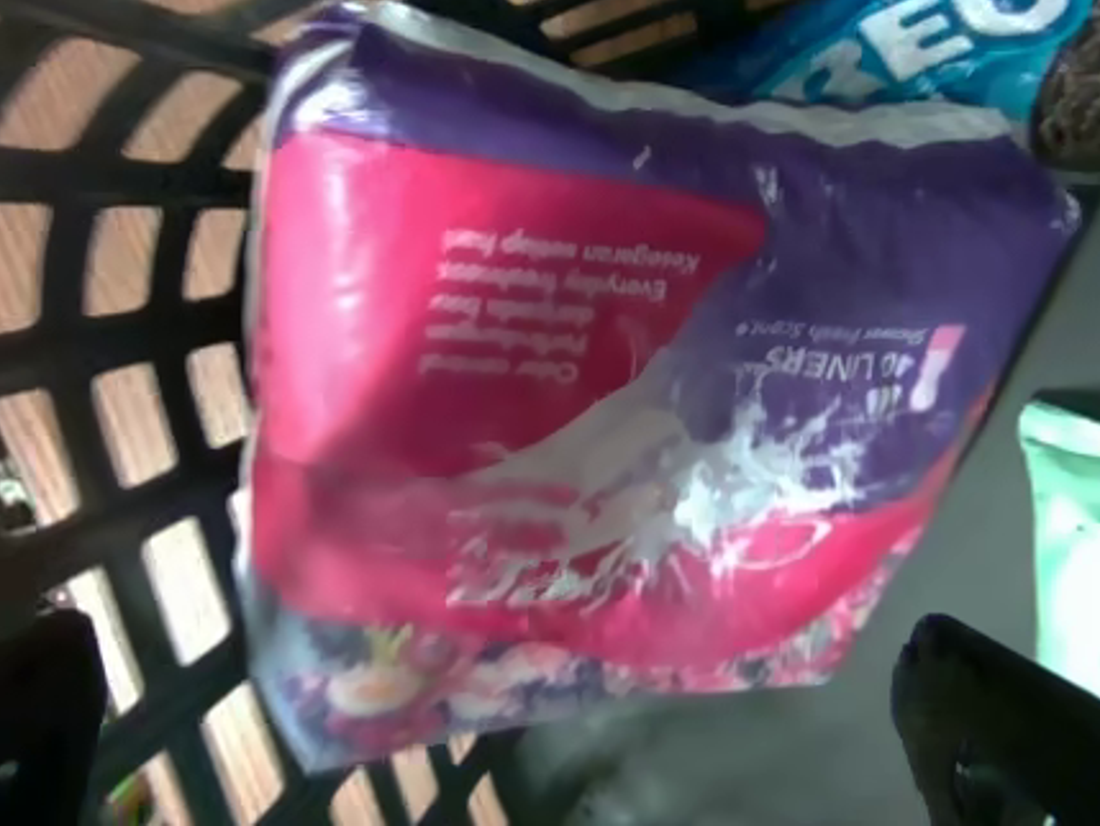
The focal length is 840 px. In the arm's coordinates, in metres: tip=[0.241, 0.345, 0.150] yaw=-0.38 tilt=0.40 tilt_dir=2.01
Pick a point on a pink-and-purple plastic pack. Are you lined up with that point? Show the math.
Pink-and-purple plastic pack: at (642, 391)
Where the gripper would land: (569, 523)
Gap right in the image ≈ 0.010 m
Gap up in the image ≈ 0.022 m
Image right, in the arm's axes = (cos(yaw), sin(yaw)) = (cos(-0.38), sin(-0.38)) = (0.929, -0.371)
Image up, in the arm's axes = (-sin(yaw), cos(yaw)) = (0.371, 0.929)
Move = gap right · image right + gap up · image up = 0.010 · (0.929, -0.371) + 0.022 · (0.371, 0.929) = (0.017, 0.017) m
Target = tip + move = (0.241, 0.345) + (0.017, 0.017) = (0.258, 0.362) m
Length of the move = √(0.017² + 0.017²) = 0.024 m
Lined up (within 0.02 m)? 0.024 ≥ 0.02, so no
